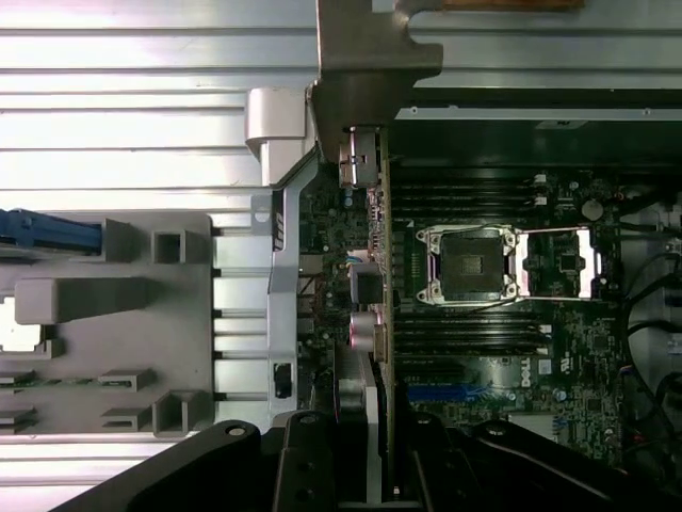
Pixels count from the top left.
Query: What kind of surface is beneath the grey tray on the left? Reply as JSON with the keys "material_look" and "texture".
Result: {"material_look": "shiny silver metal", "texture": "ridged with parallel grooves"}
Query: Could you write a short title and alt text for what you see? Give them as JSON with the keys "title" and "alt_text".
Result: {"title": "Robot gripper over an open computer", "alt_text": "View down past black gripper fingers holding a circuit card with a metal bracket, above an open computer chassis on the right and a grey tray with slots and parts on the left."}
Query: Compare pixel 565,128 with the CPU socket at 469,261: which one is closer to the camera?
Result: pixel 565,128
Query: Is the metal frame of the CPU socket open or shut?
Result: Open
